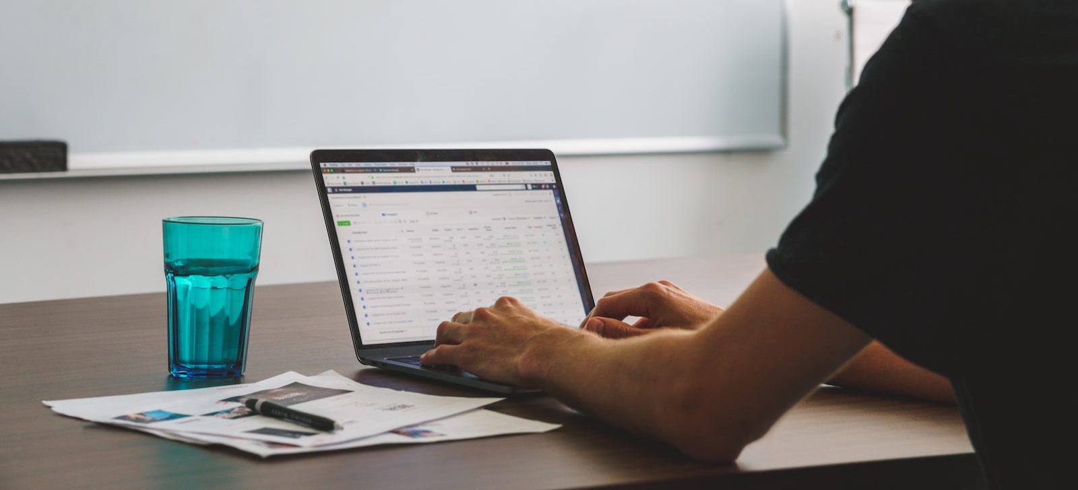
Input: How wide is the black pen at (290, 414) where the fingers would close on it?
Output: That'd be about 0.01 m.
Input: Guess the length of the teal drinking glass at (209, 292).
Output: I'd guess 0.15 m.
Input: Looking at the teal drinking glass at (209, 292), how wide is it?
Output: I'd say 0.08 m.
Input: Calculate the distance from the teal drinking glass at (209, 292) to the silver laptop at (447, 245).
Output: approx 0.27 m
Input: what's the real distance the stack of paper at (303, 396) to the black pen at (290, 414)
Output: Straight line: 0.09 m.
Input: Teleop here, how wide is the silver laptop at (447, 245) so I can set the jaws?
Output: Maybe 0.26 m.
